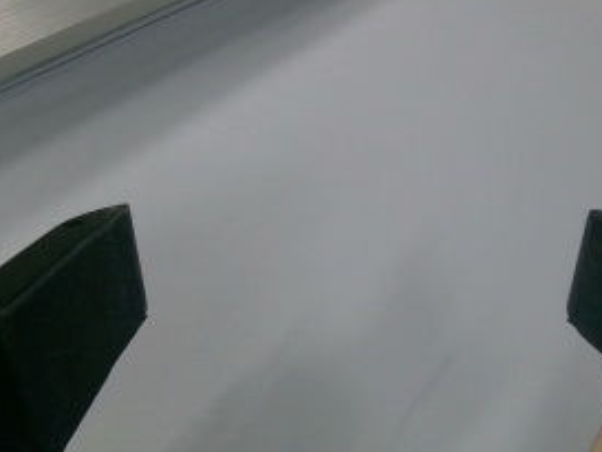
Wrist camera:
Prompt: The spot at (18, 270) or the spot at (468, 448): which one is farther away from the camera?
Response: the spot at (468, 448)

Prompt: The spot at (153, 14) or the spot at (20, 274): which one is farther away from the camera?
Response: the spot at (153, 14)

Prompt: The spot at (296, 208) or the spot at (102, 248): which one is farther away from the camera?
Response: the spot at (296, 208)

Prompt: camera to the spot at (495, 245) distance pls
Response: approximately 6.7in

